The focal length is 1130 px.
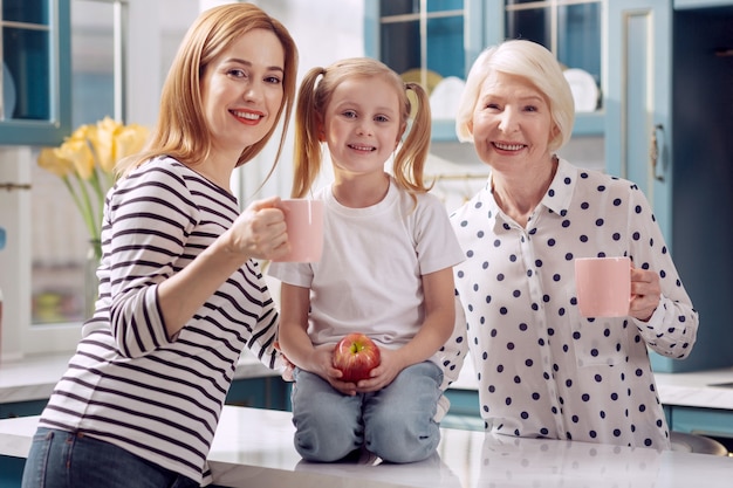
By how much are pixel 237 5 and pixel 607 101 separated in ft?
6.01

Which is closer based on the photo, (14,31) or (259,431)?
(259,431)

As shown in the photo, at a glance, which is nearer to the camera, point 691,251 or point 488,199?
point 488,199

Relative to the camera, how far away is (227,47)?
64.1 inches

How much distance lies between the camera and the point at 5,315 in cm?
370

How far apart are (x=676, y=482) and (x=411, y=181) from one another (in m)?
0.64

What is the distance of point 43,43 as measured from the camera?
3533 millimetres

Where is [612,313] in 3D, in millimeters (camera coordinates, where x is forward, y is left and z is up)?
(1719, -376, -105)

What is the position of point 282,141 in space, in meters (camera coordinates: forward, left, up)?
(1.71, 0.13, 0.16)

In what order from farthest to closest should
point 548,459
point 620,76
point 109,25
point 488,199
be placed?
point 109,25
point 620,76
point 488,199
point 548,459

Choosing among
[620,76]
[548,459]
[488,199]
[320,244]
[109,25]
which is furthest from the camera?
[109,25]

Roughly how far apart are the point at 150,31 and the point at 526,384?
7.91 feet

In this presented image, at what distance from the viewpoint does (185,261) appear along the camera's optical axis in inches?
60.0

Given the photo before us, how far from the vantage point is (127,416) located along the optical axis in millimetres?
1495

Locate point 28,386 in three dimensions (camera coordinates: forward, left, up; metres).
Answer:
(2.99, 0.90, -0.38)

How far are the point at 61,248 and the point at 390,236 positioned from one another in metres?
2.41

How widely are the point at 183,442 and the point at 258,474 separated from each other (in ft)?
0.53

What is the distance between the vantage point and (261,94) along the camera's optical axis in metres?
1.64

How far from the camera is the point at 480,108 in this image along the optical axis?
2.04m

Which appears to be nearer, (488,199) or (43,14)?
(488,199)

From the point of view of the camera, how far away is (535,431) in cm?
209

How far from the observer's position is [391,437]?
5.39 ft

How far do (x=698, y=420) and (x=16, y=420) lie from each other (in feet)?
5.65
